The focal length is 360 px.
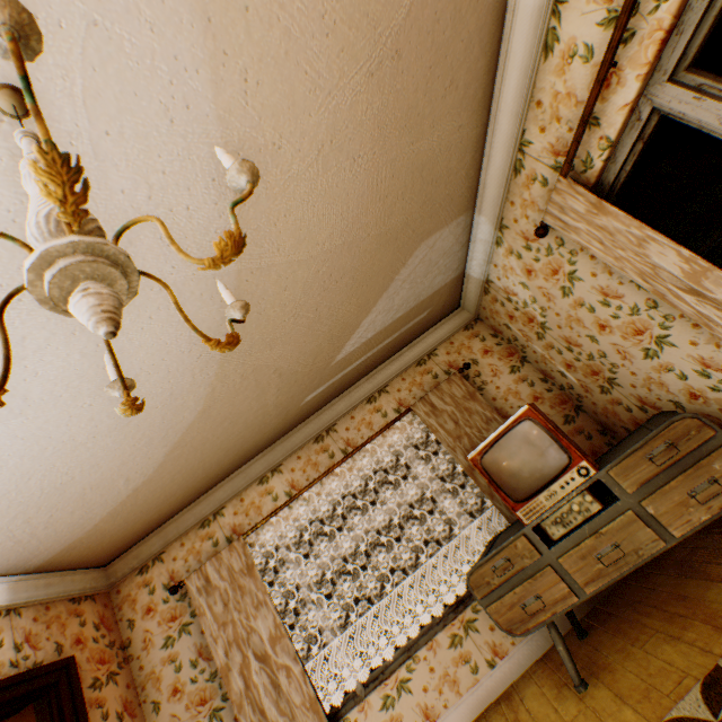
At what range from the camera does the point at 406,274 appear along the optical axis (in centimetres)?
350

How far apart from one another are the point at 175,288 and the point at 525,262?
9.81ft

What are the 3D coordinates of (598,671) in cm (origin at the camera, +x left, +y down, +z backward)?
(-165, 216, -251)

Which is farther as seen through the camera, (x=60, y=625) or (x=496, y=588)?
(x=60, y=625)

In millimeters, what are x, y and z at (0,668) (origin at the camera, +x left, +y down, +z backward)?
(2769, 2362, -2773)

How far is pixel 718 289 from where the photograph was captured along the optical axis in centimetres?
204

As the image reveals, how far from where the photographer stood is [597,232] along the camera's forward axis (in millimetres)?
2457

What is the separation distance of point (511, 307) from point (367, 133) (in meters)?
2.63

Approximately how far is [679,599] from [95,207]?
4.28 m

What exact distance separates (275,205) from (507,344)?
3.50m

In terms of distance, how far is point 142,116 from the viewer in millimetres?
1473

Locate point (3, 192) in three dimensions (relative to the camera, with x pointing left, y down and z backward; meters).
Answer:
(1.37, -0.65, -1.39)

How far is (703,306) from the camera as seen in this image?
2170mm

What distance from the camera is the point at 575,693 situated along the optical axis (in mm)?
2490

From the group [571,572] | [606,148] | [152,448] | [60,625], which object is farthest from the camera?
[60,625]

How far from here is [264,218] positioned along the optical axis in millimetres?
2139

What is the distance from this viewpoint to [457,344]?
186 inches

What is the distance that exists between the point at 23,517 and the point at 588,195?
4.65 m

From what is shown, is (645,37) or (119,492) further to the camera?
(119,492)

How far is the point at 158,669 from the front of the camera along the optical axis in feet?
12.1

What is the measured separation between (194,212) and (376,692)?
4.22 metres

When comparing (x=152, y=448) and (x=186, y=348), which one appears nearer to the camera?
(x=186, y=348)

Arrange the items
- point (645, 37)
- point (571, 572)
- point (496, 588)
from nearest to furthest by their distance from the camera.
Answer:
point (645, 37) → point (571, 572) → point (496, 588)
